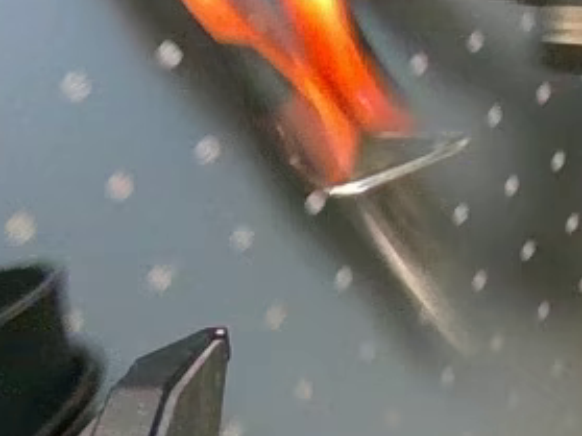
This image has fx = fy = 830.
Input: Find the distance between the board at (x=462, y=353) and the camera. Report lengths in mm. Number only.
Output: 262
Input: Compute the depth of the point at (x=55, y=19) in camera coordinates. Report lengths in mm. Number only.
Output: 202
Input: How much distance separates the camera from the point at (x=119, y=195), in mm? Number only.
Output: 208
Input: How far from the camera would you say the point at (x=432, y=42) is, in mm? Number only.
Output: 251
